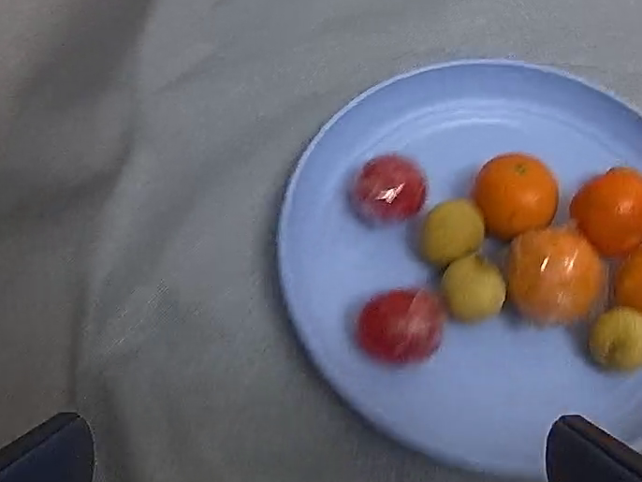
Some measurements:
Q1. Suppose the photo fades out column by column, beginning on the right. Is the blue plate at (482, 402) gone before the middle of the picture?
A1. yes

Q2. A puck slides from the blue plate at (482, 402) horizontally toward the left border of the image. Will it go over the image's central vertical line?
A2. yes

